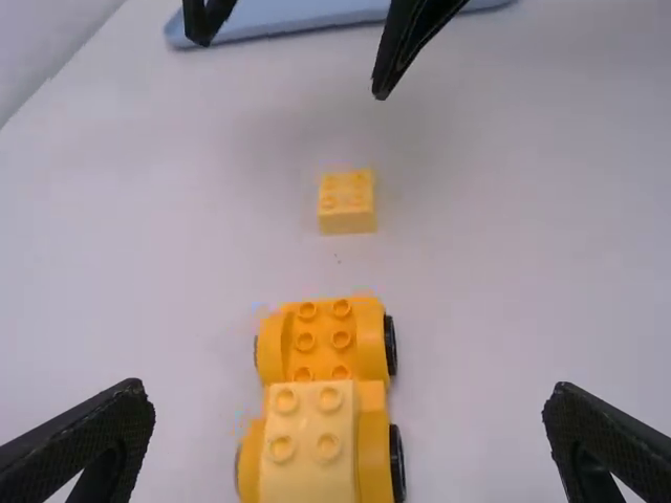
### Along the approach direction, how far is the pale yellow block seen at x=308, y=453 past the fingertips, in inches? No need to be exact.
1 in

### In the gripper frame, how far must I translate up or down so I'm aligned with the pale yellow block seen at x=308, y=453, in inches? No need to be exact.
Down: 2 in

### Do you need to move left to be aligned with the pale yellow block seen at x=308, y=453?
Yes

